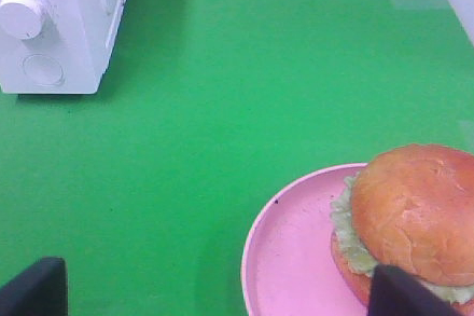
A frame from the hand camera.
[request] With one ping from a sonar on the camera, would it pick up the echo off the round button @ (42, 69) before the one off the burger?
[reply] no
[request] From the camera's spot, on which side of the round button @ (42, 69) should I tell someone to look for the burger, left or right?
[reply] right
[request] With a horizontal ruler's zero at the left edge of the photo, which has the larger reading, the burger or the round button @ (42, 69)?
[reply] the burger
[request] Going from the top of the image toward the bottom, which do you get to later: the round button @ (42, 69) or the burger?
[reply] the burger
